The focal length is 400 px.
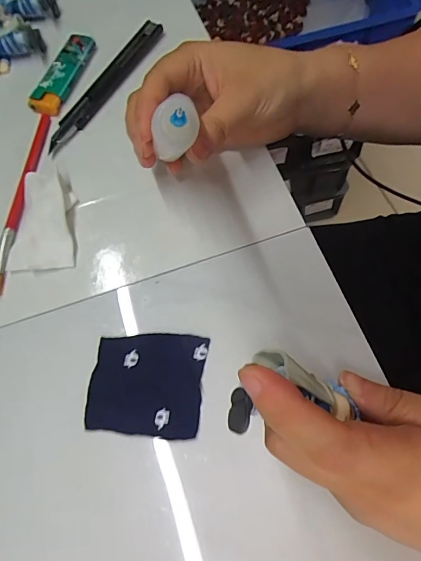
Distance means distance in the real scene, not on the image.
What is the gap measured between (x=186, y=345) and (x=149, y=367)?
2.4 cm

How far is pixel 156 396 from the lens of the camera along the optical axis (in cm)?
21.9

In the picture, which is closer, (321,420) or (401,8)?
(321,420)

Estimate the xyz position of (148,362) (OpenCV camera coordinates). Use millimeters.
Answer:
(-35, 46, 228)

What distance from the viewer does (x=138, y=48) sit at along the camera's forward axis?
326mm

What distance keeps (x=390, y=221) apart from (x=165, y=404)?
1.210 feet

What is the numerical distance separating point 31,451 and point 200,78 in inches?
9.12

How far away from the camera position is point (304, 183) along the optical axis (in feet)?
3.27

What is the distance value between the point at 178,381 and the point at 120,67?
245 millimetres

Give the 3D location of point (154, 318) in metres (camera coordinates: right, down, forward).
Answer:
(-0.033, 0.022, 0.238)

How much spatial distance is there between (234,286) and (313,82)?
5.35 inches

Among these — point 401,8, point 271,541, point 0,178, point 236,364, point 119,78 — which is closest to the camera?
point 271,541

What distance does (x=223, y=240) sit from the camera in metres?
0.26

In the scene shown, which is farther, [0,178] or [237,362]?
[0,178]

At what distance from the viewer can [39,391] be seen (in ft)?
0.75

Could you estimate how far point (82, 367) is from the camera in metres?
0.23

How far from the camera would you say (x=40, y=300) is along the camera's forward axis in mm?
247

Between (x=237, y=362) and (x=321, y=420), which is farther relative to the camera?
(x=237, y=362)

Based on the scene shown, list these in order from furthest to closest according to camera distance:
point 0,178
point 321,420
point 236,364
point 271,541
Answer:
1. point 0,178
2. point 236,364
3. point 271,541
4. point 321,420

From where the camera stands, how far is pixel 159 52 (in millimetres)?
339

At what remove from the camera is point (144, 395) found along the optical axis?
0.22 m

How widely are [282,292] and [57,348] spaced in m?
0.14

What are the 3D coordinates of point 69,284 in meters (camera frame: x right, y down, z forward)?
(-0.087, 0.002, 0.250)
